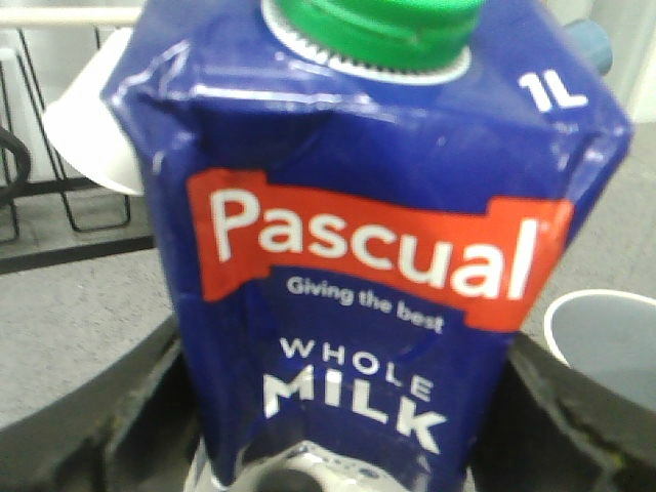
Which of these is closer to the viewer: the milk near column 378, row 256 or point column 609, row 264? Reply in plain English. The milk near column 378, row 256 is closer.
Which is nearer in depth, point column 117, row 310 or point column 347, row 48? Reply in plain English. That's point column 347, row 48.
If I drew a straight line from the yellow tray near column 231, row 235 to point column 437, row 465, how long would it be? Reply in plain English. This image doesn't seem to have a yellow tray in it.
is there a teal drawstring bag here Nope
